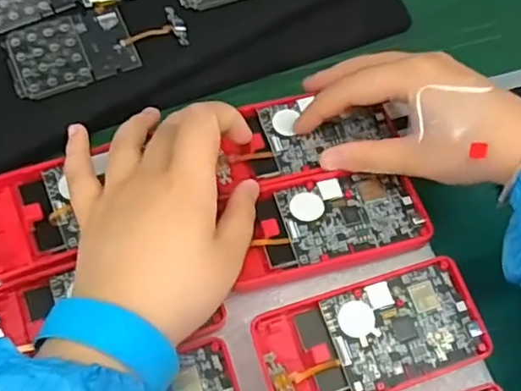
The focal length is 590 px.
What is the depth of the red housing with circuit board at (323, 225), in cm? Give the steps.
Opposite edges: (239, 276), (433, 226)
Actual span ≈ 11.7 cm
Span in the image = sqrt((433 - 239)^2 + (276 - 226)^2) = 200 px
Depth = focal length * actual span / span in the image = 590 * 11.7 / 200 = 34.5 cm
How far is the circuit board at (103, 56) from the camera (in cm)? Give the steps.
Opposite edges: (9, 70), (181, 19)
Actual span ≈ 12.3 cm
Span in the image = sqrt((181 - 9)^2 + (70 - 19)^2) = 179 px
Depth = focal length * actual span / span in the image = 590 * 12.3 / 179 = 40.5 cm
